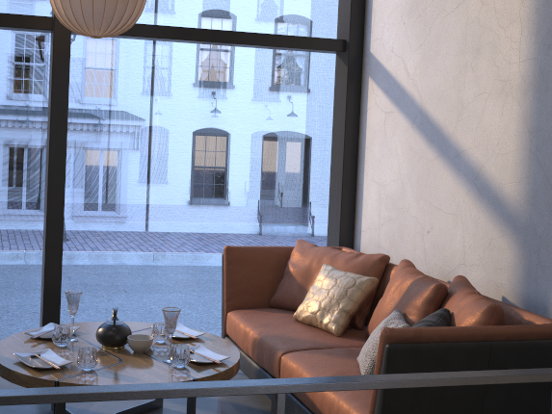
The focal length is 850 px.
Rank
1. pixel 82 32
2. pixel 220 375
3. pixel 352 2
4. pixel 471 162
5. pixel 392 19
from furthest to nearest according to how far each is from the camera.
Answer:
pixel 352 2 → pixel 392 19 → pixel 471 162 → pixel 82 32 → pixel 220 375

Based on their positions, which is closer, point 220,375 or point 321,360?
point 220,375

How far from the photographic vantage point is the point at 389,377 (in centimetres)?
209

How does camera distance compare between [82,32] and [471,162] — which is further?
[471,162]

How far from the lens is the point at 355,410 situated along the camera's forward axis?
3.37 m

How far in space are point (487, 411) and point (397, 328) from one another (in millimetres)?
489

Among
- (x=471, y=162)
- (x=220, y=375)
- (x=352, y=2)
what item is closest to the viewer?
(x=220, y=375)

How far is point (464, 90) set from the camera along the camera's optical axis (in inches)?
167

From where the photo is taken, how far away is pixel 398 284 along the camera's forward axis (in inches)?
166

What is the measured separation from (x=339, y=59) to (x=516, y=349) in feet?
8.86

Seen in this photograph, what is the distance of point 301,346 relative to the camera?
423cm

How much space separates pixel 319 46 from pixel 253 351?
199cm

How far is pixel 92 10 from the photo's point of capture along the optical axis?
3.76 m

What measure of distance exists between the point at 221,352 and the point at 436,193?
56.8 inches

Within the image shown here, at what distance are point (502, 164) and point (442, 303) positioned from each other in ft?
2.30

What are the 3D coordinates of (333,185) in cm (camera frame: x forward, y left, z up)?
(553, -37, 14)

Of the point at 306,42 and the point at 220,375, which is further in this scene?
the point at 306,42

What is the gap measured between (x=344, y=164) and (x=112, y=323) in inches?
82.6

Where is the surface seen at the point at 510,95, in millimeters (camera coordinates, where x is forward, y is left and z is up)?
(3895, -1053, 504)

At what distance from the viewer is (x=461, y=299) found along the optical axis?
363 cm

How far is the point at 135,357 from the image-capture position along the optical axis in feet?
12.2

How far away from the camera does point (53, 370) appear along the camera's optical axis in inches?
136

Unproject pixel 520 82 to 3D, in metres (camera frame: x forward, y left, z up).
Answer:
(3.82, -1.08, 0.55)
